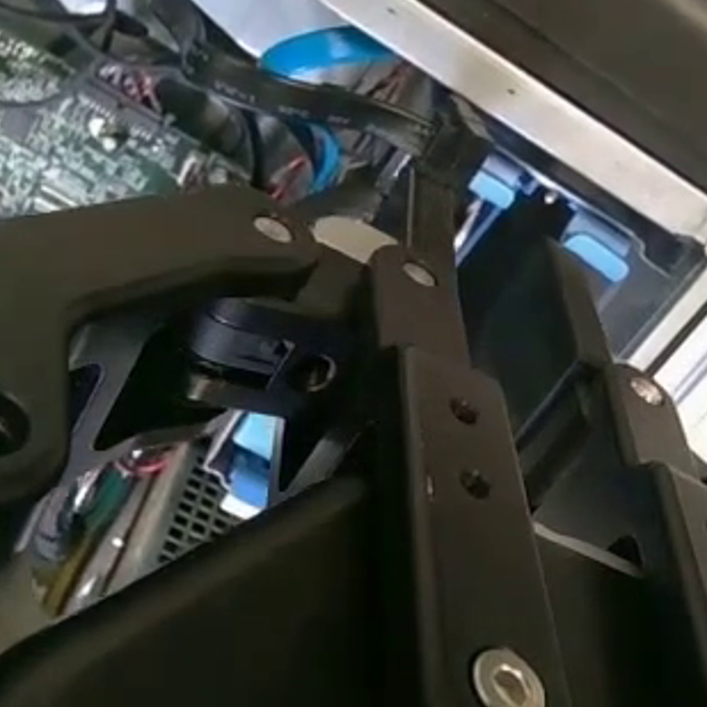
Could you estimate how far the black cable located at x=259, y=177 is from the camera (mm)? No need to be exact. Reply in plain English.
It's 333 millimetres away.

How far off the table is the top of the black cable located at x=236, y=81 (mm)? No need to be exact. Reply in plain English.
Its top is 196 millimetres up.

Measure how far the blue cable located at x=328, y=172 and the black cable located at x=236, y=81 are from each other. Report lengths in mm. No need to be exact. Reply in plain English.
Close to 97 millimetres.

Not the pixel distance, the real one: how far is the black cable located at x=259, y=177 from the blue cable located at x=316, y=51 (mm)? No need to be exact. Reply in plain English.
About 156 millimetres.

